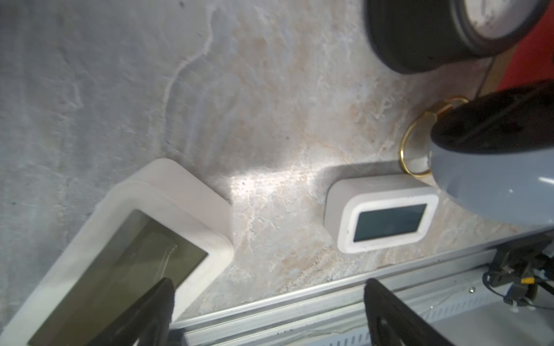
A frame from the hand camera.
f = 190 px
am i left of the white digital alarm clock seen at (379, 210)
Yes
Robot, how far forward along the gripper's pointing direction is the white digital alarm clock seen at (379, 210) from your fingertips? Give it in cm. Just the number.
6.0
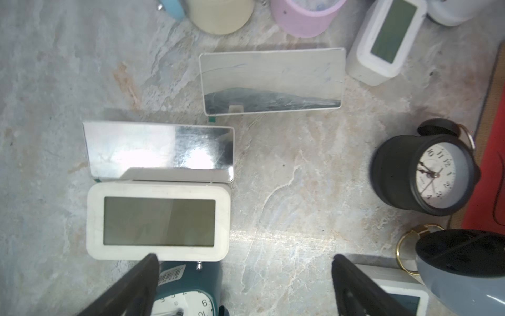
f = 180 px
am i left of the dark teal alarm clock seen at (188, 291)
No
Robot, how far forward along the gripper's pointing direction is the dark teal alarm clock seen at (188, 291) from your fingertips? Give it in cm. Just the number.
3.5
